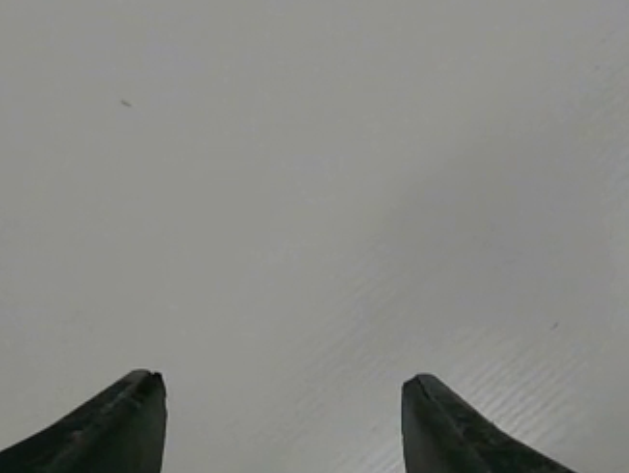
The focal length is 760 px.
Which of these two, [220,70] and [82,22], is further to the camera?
[82,22]

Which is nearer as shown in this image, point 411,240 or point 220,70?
point 411,240

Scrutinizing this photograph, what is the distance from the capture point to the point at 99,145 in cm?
37.5

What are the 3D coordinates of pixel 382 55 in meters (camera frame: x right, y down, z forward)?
(0.029, -0.078, 0.334)

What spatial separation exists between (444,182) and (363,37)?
0.261 ft

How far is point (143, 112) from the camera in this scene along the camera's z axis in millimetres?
371

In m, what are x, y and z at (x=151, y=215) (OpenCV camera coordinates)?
(-0.076, -0.009, 0.351)

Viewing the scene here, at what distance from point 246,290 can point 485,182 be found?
4.26 inches

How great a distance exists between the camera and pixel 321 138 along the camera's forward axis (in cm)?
33.2

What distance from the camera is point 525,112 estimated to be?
303 mm

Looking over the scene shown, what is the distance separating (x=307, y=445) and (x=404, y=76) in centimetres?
15.9

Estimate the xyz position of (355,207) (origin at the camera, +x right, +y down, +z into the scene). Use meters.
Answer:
(0.017, -0.012, 0.316)

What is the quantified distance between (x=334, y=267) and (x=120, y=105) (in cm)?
14.5

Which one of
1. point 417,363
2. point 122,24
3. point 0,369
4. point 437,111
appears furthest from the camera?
point 122,24

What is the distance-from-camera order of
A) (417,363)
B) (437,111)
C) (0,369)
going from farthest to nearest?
1. (0,369)
2. (437,111)
3. (417,363)

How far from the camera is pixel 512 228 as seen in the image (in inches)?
11.45

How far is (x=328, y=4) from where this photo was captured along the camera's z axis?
35.1 cm

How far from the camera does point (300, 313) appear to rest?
311mm

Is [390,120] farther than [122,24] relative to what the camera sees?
No

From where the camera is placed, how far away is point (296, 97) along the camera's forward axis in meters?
0.343

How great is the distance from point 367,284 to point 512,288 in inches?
2.23

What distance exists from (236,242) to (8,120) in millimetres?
158

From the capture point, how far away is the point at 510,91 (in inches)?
12.12
